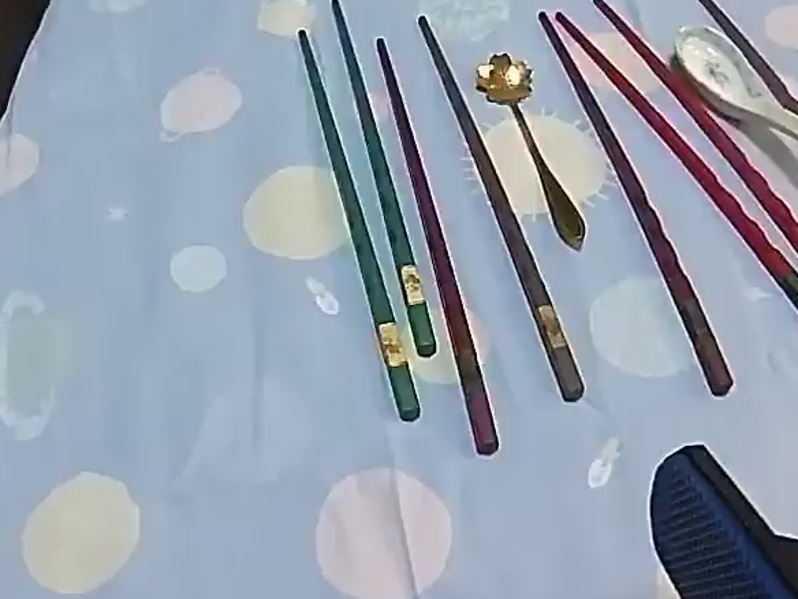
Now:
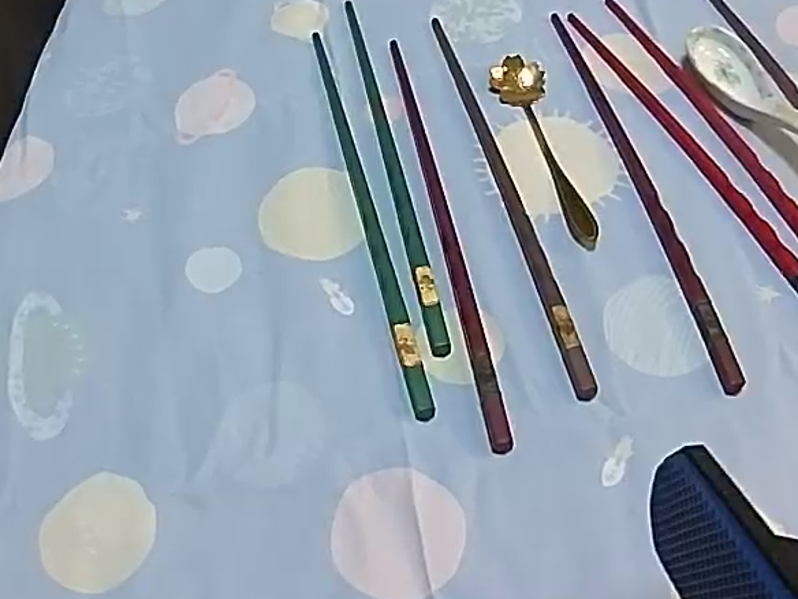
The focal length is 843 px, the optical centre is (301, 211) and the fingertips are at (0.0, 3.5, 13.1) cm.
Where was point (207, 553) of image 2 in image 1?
[192, 553]
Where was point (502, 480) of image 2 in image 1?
[488, 481]
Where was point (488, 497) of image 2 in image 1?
[474, 497]
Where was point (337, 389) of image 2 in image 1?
[322, 389]
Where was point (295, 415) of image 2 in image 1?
[280, 414]
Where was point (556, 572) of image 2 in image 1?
[543, 573]
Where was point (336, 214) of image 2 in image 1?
[322, 212]
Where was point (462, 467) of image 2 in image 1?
[448, 467]
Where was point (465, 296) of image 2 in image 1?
[450, 294]
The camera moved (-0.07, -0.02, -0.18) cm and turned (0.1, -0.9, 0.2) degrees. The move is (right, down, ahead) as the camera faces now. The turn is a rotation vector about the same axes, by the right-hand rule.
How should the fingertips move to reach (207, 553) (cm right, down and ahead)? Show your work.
Same point in image 1: (192, 553)
Lens distortion: too large to triangulate
Depth ≈ 27.1 cm
Right of the camera ≈ -3.3 cm
Down from the camera ≈ 11.7 cm
Offset = (right, down, depth) − fingertips = (-3.3, 11.7, 27.1) − (0.0, 3.5, 13.1) = (-3.3, 8.2, 14.0) cm
Would the fingertips close on that exact spot? no
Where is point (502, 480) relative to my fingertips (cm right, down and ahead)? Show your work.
Same point in image 1: (488, 481)
Lens distortion: too large to triangulate
Depth ≈ 27.2 cm
Right of the camera ≈ 6.8 cm
Down from the camera ≈ 9.2 cm
Offset = (right, down, depth) − fingertips = (6.8, 9.2, 27.2) − (0.0, 3.5, 13.1) = (6.8, 5.7, 14.1) cm
Would the fingertips close on that exact spot? no
